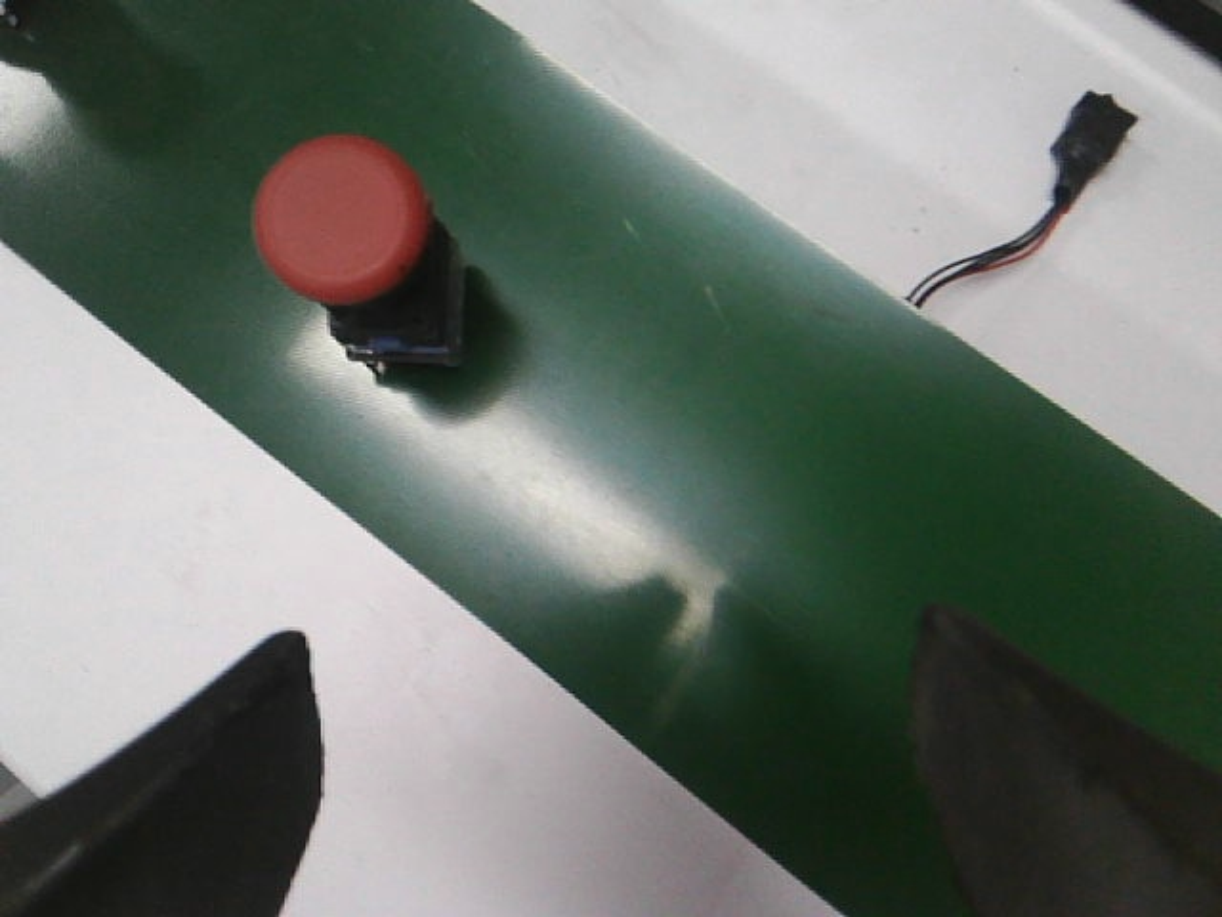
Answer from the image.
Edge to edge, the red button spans 3.6 cm.
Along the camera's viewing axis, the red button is 20.0 cm out.
